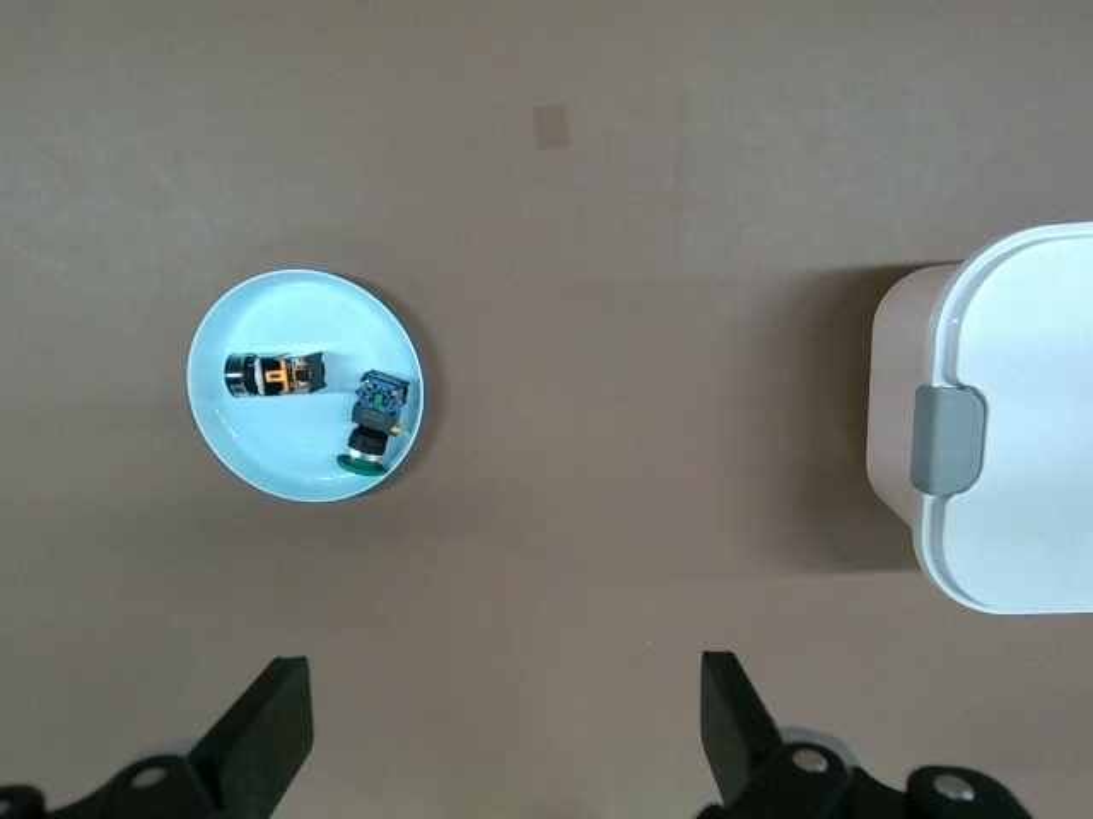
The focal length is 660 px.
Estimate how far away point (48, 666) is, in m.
0.589
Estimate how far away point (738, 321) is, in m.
0.519
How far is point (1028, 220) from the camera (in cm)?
50.1
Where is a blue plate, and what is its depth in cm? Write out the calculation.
Pixel: (279, 442)
Endpoints: (188, 385), (422, 385)
Span in the image = 422 - 188 = 234 px
Actual span ≈ 18.4 cm
Distance = focal length · actual span / span in the image = 660 · 18.4 / 234 = 51.9 cm
